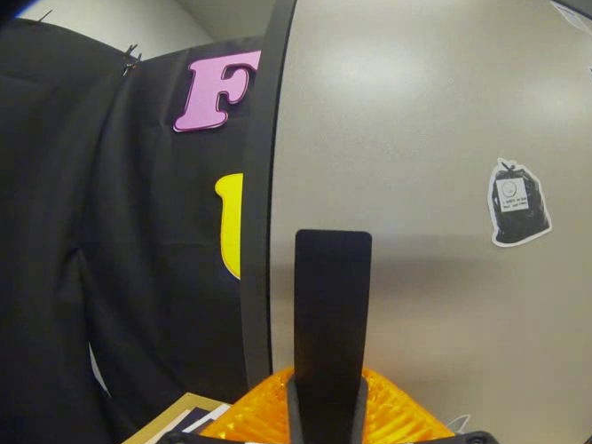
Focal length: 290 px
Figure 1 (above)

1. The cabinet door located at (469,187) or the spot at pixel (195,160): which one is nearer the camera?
The cabinet door located at (469,187).
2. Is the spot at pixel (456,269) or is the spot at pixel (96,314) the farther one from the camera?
The spot at pixel (96,314).
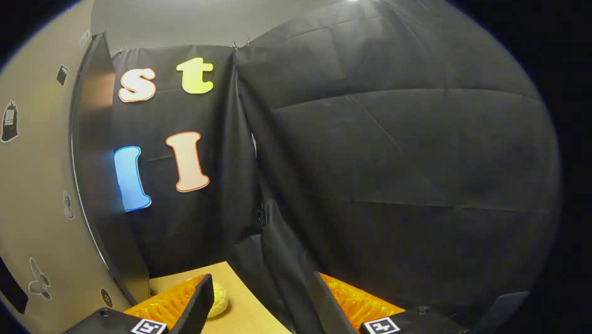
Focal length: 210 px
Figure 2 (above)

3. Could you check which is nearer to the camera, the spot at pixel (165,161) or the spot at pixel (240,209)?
The spot at pixel (165,161).
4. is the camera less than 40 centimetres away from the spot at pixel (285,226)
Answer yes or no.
No.
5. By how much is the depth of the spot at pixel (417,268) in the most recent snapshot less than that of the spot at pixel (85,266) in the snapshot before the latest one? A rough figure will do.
29 centimetres.
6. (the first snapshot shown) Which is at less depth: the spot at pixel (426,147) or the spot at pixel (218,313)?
The spot at pixel (426,147).
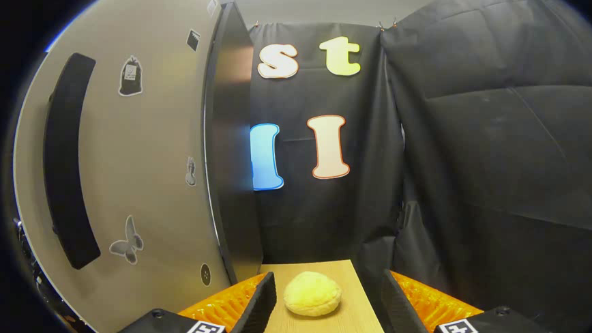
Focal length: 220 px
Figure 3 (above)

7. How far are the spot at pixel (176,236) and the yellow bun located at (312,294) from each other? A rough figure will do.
~38 centimetres.
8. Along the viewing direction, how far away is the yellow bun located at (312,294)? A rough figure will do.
~45 centimetres.
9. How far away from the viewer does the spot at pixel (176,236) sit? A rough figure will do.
~25 centimetres.
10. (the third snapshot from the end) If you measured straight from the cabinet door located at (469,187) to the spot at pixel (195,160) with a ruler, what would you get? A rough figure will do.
~80 centimetres.
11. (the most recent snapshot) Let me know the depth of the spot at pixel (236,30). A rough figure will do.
~44 centimetres.
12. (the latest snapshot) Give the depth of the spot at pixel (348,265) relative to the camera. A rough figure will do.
~73 centimetres.
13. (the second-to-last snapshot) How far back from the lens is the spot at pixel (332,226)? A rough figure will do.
~68 centimetres.
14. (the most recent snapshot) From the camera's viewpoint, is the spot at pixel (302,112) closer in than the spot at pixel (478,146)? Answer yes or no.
No.
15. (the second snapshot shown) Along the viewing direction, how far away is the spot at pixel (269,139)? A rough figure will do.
~87 centimetres.
